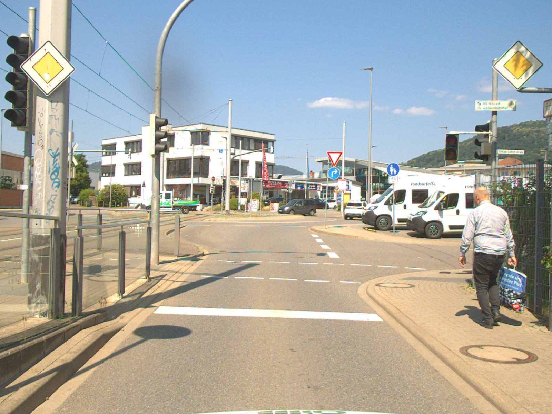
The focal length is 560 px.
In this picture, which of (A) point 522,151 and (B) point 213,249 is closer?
(B) point 213,249

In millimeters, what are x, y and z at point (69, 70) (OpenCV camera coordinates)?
(-2206, -1384, 5919)

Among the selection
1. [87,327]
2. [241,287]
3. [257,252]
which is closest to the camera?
[87,327]

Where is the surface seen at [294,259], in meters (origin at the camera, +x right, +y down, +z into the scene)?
(0.50, 1.35, 15.03)

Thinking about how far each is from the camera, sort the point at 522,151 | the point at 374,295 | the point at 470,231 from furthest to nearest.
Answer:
the point at 522,151 > the point at 374,295 > the point at 470,231

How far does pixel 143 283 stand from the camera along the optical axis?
9.85m

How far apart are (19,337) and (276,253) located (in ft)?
38.9

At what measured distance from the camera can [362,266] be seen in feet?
46.0

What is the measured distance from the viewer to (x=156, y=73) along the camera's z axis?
12.4 m

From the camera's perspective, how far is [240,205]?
71305mm

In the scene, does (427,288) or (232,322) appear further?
(427,288)

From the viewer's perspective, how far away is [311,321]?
730cm

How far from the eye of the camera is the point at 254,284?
406 inches

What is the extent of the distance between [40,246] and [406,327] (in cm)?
1296

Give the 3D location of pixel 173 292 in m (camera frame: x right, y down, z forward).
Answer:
(-1.70, 1.35, 9.21)

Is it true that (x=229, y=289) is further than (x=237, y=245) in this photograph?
No

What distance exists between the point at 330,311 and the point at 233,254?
25.7 feet

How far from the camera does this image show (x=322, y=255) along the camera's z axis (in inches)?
643

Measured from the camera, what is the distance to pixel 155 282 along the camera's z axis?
9.98 m

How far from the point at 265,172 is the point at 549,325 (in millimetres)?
64272

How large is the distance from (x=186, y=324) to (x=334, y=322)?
1950 mm

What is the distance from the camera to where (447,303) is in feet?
28.1

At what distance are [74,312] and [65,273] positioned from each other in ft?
11.7
